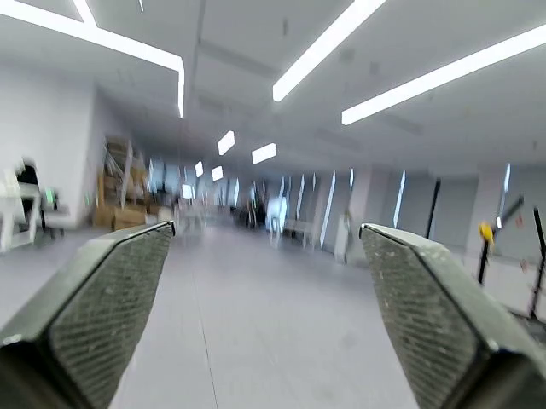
**Along the viewing direction, how far away is the spot at pixel x=84, y=279?
1: 1.6 cm
2: 3.7 cm
3: 5.7 cm
4: 2.4 cm**
3

**Estimate, in the real 3D scene, the distance from the spot at pixel x=99, y=258 to the spot at pixel x=541, y=391.
1: 6.3 cm
2: 8.9 cm**
2

**Can you tell how far the spot at pixel x=154, y=256 is from the camera?
1: 8.6 cm
2: 17.4 cm**
1

**what's the real distance the spot at pixel x=110, y=387 to the spot at pixel x=154, y=256
1: 3.7 cm
2: 7.5 cm**
1

**the camera and the spot at pixel x=99, y=258 less than 3 cm apart?
1: Yes
2: No**
2

**What's the depth of the spot at pixel x=541, y=391 in this frame?
1: 2.8 cm
2: 7.7 cm
3: 3.9 cm
4: 5.5 cm**
3

